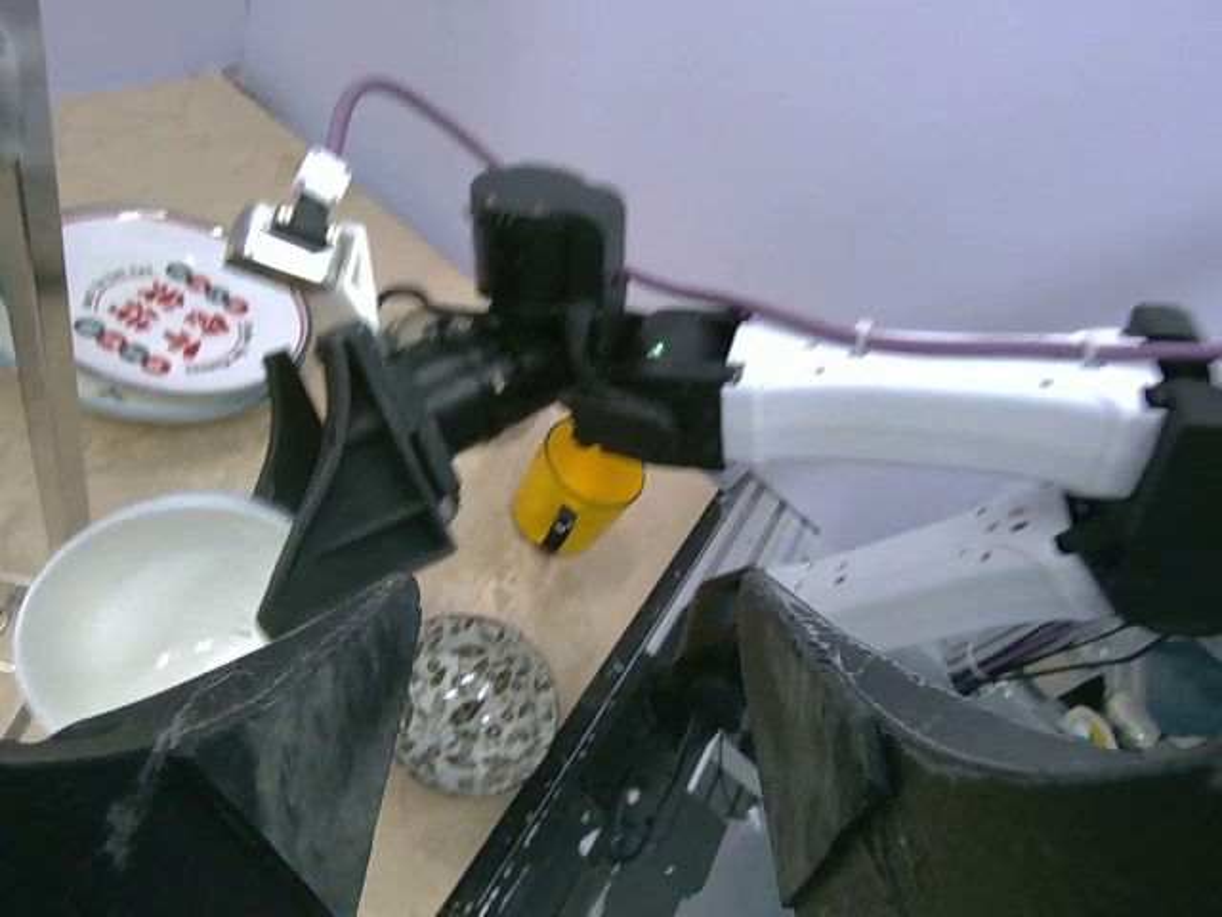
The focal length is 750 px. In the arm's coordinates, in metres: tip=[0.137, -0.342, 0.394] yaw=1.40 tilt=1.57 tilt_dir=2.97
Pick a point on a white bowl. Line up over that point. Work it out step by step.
White bowl: pixel (142, 606)
Spot straight below the gripper: below the picture
Error right in the picture ≈ -0.106 m
Error up in the picture ≈ 0.074 m
Picture right, in the arm's axes = (cos(yaw), sin(yaw)) = (cos(1.40), sin(1.40)) = (0.170, 0.985)
Picture up, in the arm's axes = (-sin(yaw), cos(yaw)) = (-0.985, 0.170)
Move = error right · picture right + error up · picture up = -0.106 · (0.170, 0.985) + 0.074 · (-0.985, 0.170) = (-0.091, -0.092) m
Target = tip + move = (0.137, -0.342) + (-0.091, -0.092) = (0.046, -0.434) m
Distance to move = √((-0.091)² + (-0.092)²) = 0.129 m
Lined up to begin with (within 0.02 m)? 0.129 ≥ 0.02, so no
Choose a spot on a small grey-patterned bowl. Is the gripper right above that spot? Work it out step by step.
Small grey-patterned bowl: pixel (482, 715)
Spot straight below the gripper: below the picture
Error right in the picture ≈ 0.085 m
Error up in the picture ≈ 0.134 m
Picture right, in the arm's axes = (cos(yaw), sin(yaw)) = (cos(1.40), sin(1.40)) = (0.170, 0.985)
Picture up, in the arm's axes = (-sin(yaw), cos(yaw)) = (-0.985, 0.170)
Move = error right · picture right + error up · picture up = 0.085 · (0.170, 0.985) + 0.134 · (-0.985, 0.170) = (-0.118, 0.107) m
Target = tip + move = (0.137, -0.342) + (-0.118, 0.107) = (0.019, -0.235) m
Distance to move = √((-0.118)² + 0.107²) = 0.159 m
Lined up (within 0.02 m)? 0.159 ≥ 0.02, so no
